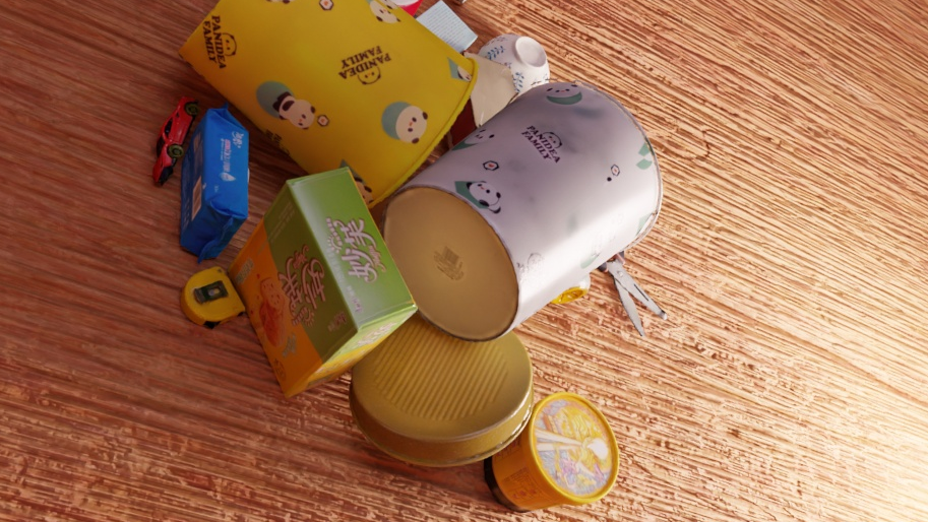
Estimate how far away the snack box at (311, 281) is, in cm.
91.8
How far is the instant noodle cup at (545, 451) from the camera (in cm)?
102.5
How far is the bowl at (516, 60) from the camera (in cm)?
136.2
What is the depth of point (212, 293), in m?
0.94
